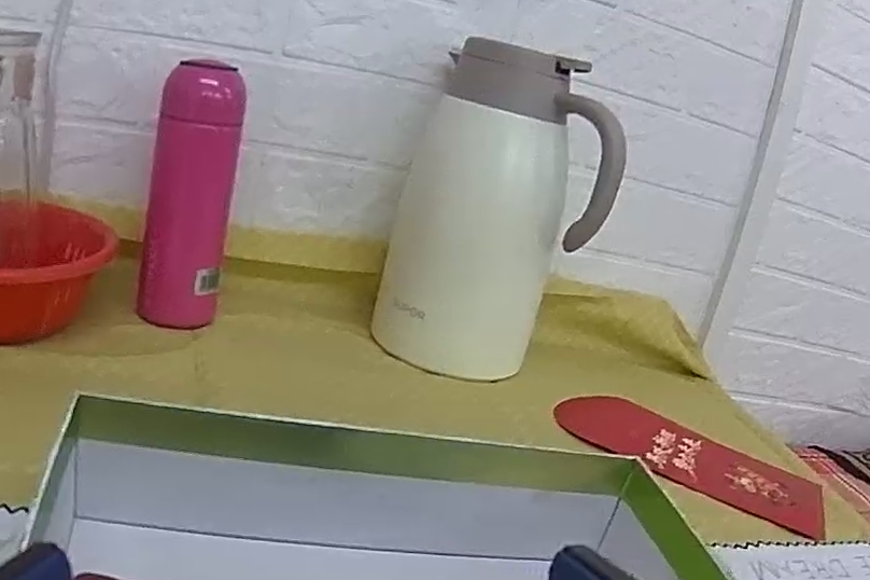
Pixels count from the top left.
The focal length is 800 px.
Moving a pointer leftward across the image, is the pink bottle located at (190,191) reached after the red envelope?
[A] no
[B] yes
[B]
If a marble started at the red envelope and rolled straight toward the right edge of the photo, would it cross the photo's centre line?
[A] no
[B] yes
[A]
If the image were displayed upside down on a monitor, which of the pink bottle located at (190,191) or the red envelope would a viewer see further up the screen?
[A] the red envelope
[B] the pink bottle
[A]
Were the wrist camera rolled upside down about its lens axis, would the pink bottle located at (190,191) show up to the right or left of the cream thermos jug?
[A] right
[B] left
[A]
